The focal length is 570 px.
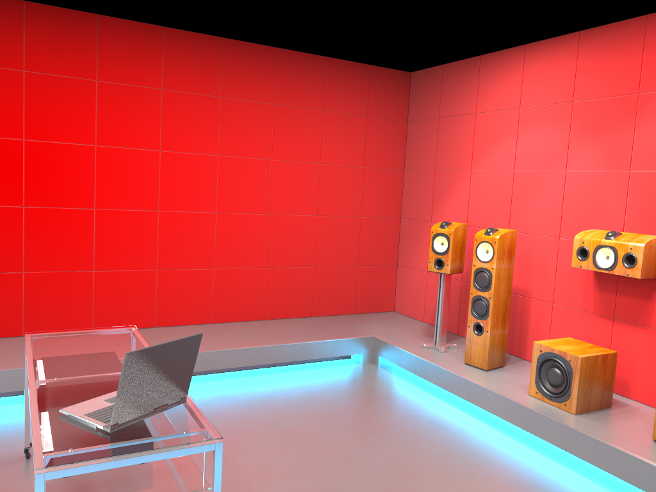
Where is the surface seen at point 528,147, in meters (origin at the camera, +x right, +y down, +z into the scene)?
(1.59, -0.78, 4.50)

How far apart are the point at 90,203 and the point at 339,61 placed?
8.58 feet

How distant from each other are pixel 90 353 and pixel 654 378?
11.0 feet

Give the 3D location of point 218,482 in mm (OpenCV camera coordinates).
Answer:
(-360, 781, 1874)

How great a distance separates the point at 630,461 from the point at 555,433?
0.47 m

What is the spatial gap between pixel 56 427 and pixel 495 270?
3.09 metres

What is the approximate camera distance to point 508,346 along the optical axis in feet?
15.3

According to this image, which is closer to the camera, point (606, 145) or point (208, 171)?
point (606, 145)

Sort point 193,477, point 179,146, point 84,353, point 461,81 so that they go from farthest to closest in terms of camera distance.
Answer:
point 461,81 > point 179,146 > point 84,353 > point 193,477

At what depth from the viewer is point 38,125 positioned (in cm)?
426

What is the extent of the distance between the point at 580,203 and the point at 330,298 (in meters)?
2.54

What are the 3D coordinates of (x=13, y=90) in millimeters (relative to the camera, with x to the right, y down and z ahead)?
(-2306, -1138, 4161)

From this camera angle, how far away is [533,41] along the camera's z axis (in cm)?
447

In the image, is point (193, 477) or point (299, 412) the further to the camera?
point (299, 412)

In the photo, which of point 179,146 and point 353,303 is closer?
point 179,146

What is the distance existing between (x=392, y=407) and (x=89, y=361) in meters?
2.22

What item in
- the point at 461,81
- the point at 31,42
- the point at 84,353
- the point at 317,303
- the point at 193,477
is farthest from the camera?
the point at 317,303

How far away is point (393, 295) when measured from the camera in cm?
605

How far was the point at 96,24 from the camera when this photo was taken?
14.4 ft

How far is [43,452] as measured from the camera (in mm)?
1694

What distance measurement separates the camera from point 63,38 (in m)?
4.28

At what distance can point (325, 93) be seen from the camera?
5.38 metres

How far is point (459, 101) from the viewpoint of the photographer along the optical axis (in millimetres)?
5193
